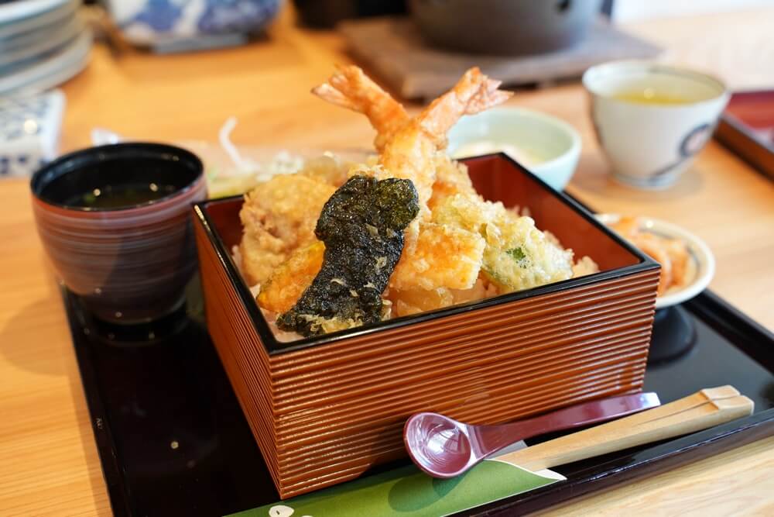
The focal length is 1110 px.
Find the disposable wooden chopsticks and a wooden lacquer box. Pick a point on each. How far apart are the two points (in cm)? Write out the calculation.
Disposable wooden chopsticks: at (638, 428), depth: about 39.7 cm
Wooden lacquer box: at (430, 352), depth: about 37.4 cm
Difference in the image plane: about 8.1 cm
Depth difference = 39.7 - 37.4 = 2.3 cm
Total distance = sqrt(difference in the image plane^2 + depth difference^2) = sqrt(8.1^2 + 2.3^2) = 8.4 cm
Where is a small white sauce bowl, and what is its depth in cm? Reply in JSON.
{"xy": [520, 142], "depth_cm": 60.5}
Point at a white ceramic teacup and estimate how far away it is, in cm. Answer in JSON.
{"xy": [652, 117], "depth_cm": 57.1}
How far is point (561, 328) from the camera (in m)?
0.393
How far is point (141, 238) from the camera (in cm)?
44.4
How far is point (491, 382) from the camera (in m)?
0.395
